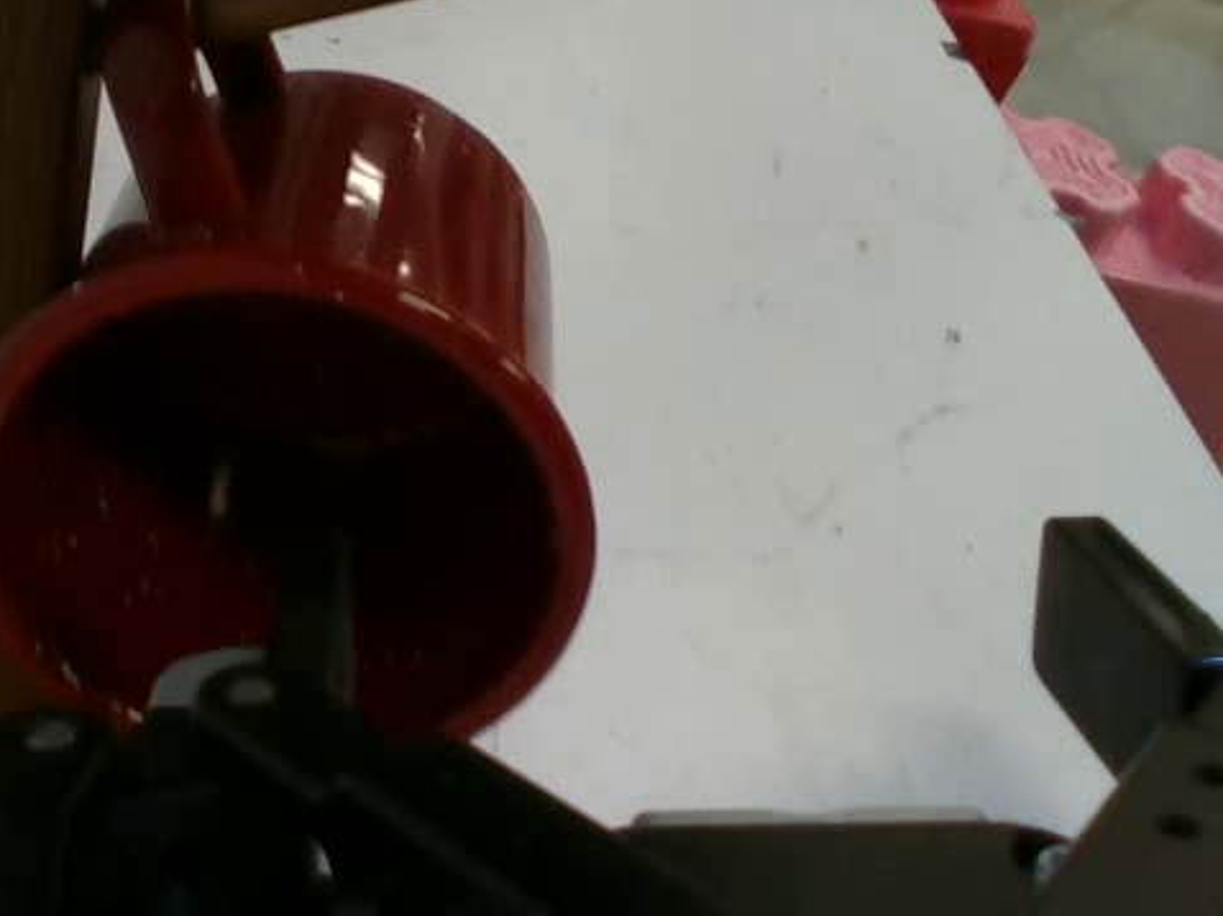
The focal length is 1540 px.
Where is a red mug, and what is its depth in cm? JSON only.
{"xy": [310, 341], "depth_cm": 31.9}
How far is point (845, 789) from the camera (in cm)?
33.7
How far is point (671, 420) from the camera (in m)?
0.43
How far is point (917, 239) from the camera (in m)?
0.54
